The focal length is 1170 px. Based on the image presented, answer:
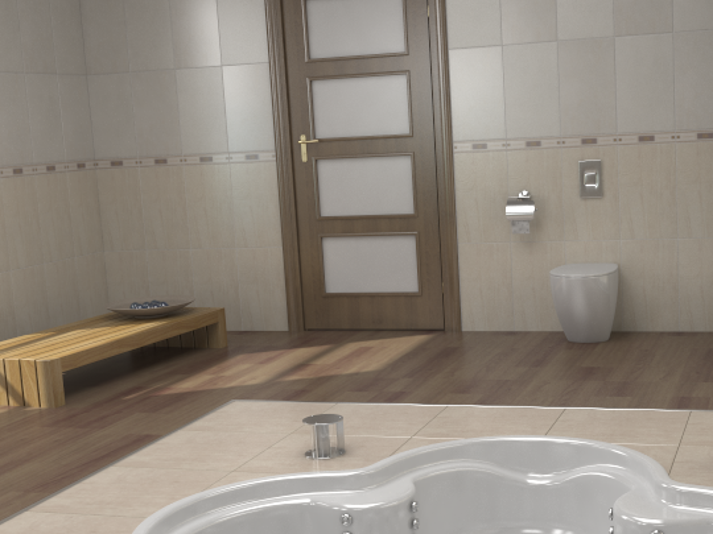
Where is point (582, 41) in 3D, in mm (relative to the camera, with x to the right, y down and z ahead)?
(1196, -1192, 6160)

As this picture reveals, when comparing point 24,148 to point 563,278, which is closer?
point 563,278

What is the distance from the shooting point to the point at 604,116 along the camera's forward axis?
617 cm

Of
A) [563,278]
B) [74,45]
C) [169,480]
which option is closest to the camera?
[169,480]

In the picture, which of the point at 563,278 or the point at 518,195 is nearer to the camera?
the point at 563,278

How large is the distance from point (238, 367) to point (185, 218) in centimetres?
146

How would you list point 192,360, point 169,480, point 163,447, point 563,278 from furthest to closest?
point 192,360
point 563,278
point 163,447
point 169,480

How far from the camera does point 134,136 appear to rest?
7190mm

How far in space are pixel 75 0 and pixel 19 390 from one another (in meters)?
2.77

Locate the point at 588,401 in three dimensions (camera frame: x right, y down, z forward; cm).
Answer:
(96, 56, 479)

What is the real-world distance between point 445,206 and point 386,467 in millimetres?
2735

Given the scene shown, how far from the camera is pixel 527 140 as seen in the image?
6333 mm

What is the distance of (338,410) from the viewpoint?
4931mm

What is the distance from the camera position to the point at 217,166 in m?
7.02

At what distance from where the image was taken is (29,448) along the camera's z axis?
4651 mm

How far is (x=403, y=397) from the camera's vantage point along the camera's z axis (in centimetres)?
509

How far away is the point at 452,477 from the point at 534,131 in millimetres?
2680

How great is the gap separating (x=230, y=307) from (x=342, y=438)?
294cm

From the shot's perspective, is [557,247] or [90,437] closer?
[90,437]

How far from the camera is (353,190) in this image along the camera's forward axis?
6.77 metres

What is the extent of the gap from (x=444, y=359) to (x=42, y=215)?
2534 millimetres

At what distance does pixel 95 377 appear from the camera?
5974 mm

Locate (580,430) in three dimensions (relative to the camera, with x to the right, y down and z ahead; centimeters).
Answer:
(84, 62, 436)
